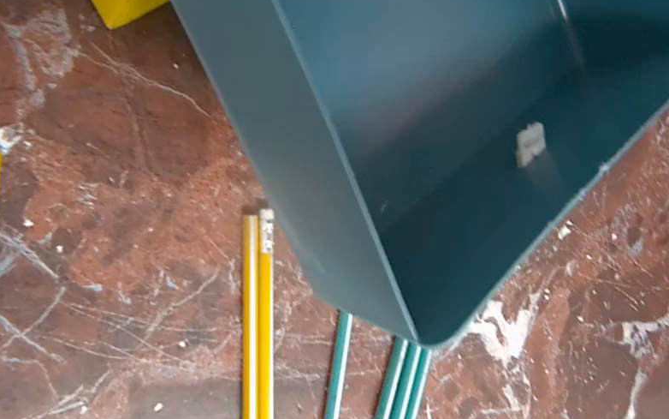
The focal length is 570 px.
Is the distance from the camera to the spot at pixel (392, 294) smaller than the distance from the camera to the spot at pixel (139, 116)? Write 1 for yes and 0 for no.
1

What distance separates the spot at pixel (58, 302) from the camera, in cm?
Approx. 23.6 cm

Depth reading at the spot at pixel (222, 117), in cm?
Approx. 26.8 cm

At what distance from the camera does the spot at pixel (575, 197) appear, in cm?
Approx. 18.2 cm

